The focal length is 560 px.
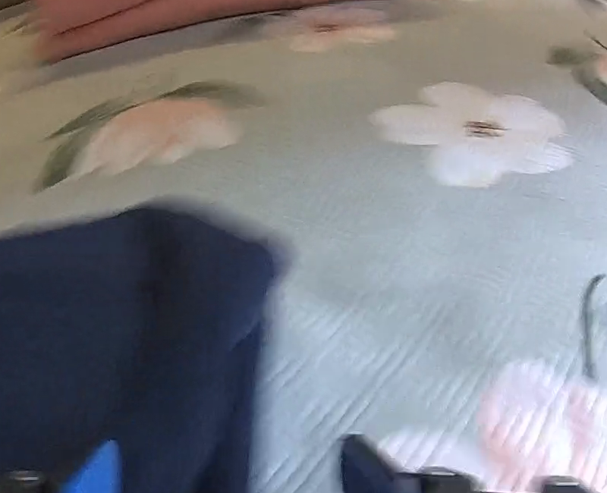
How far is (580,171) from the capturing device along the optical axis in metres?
0.484

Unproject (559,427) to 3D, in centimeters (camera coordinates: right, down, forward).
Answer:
(15.2, 9.9, 29.3)

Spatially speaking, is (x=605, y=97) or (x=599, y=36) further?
(x=599, y=36)

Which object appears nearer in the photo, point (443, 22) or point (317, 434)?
point (317, 434)

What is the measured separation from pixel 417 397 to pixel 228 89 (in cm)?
46.4

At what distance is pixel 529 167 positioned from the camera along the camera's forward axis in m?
0.489

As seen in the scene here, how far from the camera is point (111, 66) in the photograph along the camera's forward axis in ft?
2.552

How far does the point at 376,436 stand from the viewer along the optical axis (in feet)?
0.983

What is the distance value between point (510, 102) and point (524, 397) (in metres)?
0.384

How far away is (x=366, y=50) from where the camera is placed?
0.717 m

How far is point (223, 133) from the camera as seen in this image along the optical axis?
57.5cm

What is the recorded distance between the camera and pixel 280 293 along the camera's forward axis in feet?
1.283

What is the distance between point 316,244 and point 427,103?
25.7 cm

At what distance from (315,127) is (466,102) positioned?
0.560 feet

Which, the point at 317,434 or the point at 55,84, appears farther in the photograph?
the point at 55,84

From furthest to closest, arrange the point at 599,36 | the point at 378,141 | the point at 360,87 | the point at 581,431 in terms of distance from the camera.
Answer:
1. the point at 599,36
2. the point at 360,87
3. the point at 378,141
4. the point at 581,431

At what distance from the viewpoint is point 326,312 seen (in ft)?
1.228

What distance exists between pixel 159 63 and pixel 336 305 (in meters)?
0.533

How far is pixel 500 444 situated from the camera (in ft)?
0.948

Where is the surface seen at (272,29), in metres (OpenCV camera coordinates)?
(-0.039, -0.327, 0.805)

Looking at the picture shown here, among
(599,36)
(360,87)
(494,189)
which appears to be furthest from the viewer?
(599,36)

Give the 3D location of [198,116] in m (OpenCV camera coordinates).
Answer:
(-0.113, -0.146, 0.611)

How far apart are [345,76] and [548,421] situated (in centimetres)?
47.7
